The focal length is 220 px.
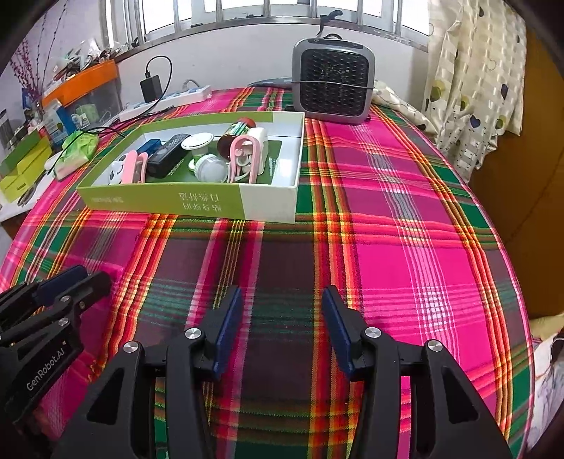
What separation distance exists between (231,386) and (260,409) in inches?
0.78

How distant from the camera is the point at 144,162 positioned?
0.183m

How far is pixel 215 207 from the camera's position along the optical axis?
0.515 ft

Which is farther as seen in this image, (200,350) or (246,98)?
(246,98)

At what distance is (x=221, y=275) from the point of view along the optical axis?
137mm

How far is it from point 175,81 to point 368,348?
0.798 m

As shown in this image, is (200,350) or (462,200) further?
(462,200)

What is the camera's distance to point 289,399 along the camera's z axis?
0.089m

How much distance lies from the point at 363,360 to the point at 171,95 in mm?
604

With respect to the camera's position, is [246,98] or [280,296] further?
[246,98]

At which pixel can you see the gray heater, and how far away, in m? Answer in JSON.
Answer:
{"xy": [331, 83], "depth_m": 0.237}

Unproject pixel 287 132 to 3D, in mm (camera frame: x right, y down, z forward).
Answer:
(8, -128, 246)

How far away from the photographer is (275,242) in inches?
6.02

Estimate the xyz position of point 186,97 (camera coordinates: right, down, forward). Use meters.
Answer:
(-0.214, -0.317, 0.385)

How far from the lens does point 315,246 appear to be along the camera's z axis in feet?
0.491

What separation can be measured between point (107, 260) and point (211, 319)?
13.3 cm

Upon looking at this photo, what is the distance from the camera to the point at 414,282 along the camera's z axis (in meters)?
0.129

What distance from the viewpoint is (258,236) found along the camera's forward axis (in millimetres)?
156
